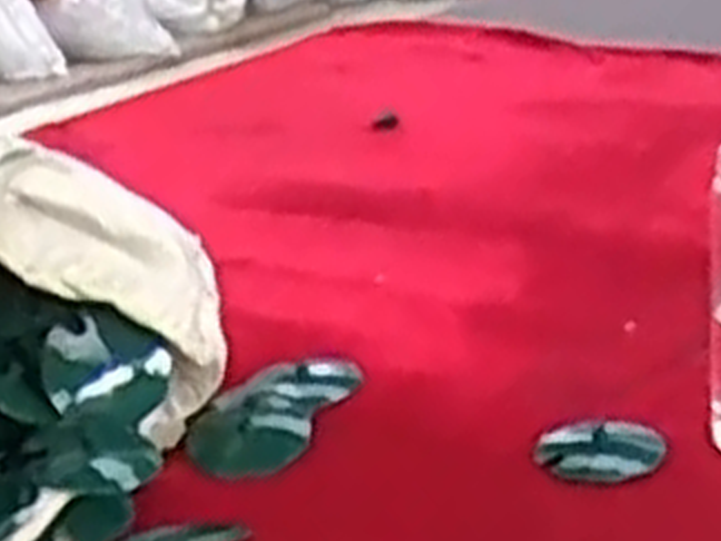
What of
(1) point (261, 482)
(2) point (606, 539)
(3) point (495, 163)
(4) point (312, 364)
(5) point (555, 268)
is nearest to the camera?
(2) point (606, 539)

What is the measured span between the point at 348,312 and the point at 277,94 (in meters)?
0.660

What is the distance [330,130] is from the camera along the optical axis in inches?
66.83

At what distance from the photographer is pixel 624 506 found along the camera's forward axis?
2.841 ft

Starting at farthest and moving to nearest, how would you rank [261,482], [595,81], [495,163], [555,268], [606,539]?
[595,81] → [495,163] → [555,268] → [261,482] → [606,539]

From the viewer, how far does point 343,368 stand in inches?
42.11

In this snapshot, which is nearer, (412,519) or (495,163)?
(412,519)

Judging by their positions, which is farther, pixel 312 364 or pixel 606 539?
pixel 312 364

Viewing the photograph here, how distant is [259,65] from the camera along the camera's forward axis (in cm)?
185.7

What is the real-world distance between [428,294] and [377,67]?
0.699 meters

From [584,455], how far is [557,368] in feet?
0.364

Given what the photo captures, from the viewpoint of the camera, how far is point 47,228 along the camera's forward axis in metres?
0.907

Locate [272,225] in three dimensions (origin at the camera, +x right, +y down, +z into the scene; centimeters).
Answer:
(-7.8, -4.0, 139.2)

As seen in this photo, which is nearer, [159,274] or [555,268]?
[159,274]

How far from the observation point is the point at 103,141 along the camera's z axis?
1.649 meters

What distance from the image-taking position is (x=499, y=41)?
1997 millimetres

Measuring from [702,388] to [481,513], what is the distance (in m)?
0.165

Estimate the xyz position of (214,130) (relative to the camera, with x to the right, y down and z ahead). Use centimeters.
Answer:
(-15.8, -15.2, 170.1)

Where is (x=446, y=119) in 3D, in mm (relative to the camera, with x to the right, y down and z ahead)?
(96, -169, 1727)

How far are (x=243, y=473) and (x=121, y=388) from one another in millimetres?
103

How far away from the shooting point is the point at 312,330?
1136 millimetres

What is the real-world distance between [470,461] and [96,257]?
25.6cm

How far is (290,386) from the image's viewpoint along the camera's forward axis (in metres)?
1.042
